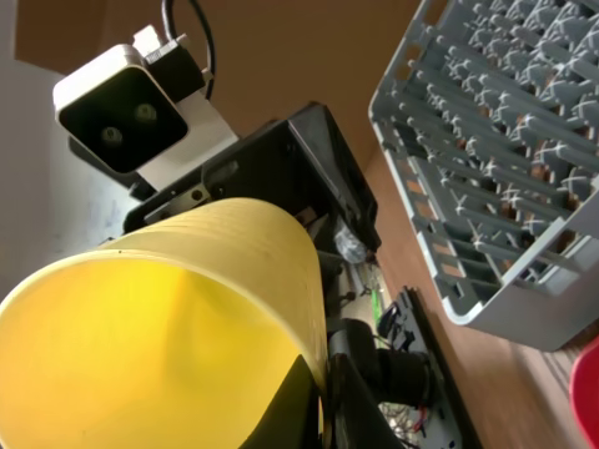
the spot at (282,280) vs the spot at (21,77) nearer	the spot at (282,280)
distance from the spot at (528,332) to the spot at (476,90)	34cm
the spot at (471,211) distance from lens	43cm
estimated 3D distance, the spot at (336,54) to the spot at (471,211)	48cm
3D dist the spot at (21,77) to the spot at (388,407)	175cm
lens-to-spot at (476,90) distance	54cm
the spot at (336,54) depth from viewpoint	78cm
